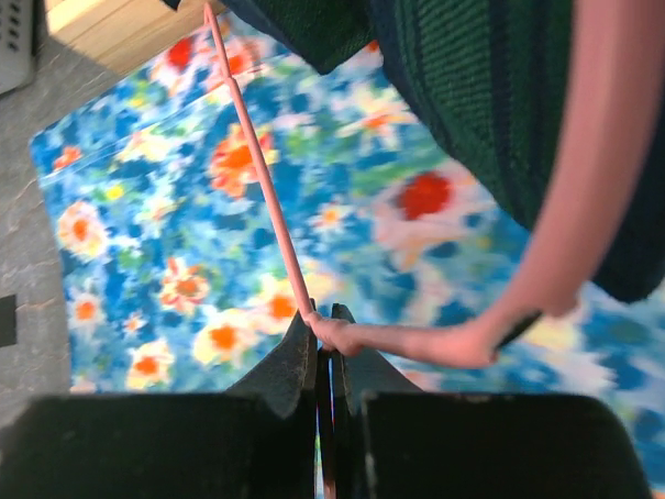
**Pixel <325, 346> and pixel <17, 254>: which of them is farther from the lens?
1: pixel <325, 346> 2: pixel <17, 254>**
2: pixel <17, 254>

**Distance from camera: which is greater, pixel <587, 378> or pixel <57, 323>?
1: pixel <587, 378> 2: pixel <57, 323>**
2: pixel <57, 323>

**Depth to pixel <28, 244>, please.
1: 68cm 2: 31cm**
2: 31cm

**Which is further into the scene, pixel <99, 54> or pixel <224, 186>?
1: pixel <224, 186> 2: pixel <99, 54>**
2: pixel <99, 54>

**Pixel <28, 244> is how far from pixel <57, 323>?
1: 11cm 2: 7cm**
2: 7cm

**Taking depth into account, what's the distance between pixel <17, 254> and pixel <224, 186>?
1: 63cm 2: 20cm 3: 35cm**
2: 20cm

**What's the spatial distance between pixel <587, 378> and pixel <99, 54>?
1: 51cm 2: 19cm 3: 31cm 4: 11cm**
3: 31cm

